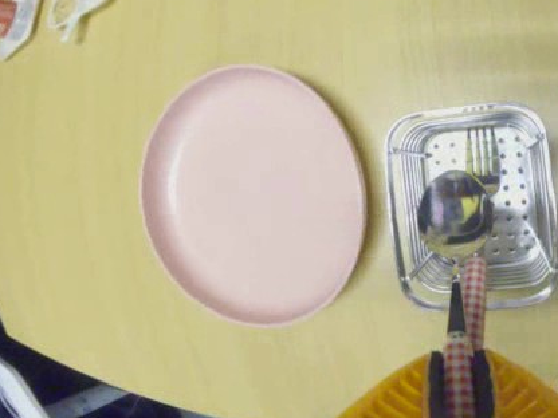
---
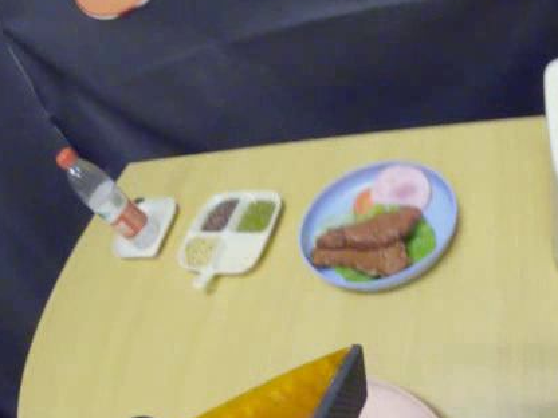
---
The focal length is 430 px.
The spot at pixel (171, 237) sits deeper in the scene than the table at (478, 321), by 35.7 centimetres.
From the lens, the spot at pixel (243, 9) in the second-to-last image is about 34.5 centimetres away.
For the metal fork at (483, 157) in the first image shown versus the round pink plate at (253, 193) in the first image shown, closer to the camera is the metal fork.
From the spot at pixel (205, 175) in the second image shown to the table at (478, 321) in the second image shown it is 60.2 centimetres.
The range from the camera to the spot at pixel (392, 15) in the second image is 59.7 centimetres.
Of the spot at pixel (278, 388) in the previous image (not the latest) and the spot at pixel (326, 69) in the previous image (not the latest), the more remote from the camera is the spot at pixel (278, 388) in the previous image (not the latest).
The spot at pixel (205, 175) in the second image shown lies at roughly 84.5 centimetres from the camera.
